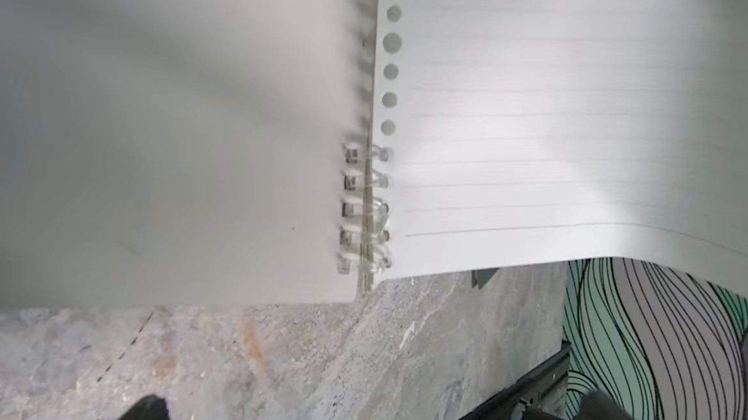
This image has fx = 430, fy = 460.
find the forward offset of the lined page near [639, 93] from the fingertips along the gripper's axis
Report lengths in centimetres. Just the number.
9.1
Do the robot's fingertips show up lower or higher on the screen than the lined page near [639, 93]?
lower
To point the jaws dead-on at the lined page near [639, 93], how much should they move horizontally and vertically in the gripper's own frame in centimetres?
right: 9.9; up: 3.7
